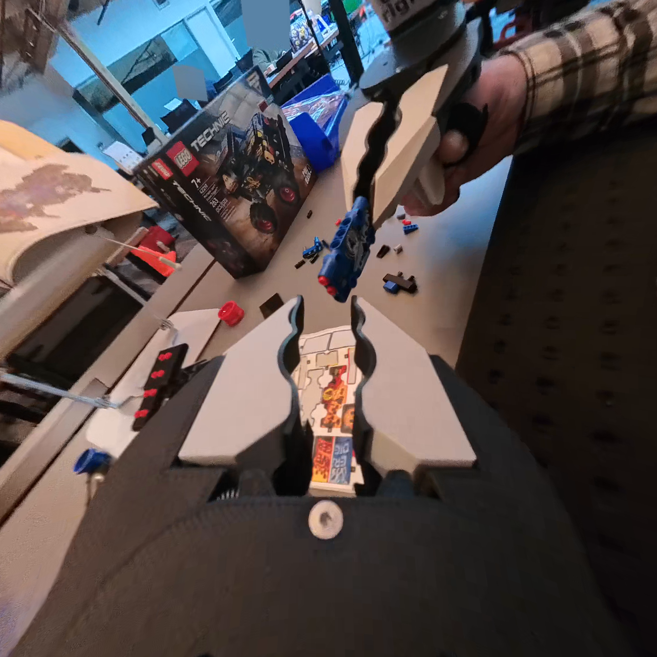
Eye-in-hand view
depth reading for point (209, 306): 456 mm
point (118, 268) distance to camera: 3426 mm
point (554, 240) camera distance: 198 mm
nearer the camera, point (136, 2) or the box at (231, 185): The box at (231, 185)
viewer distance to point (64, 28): 4266 mm
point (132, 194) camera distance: 331 mm
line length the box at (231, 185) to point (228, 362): 377 mm
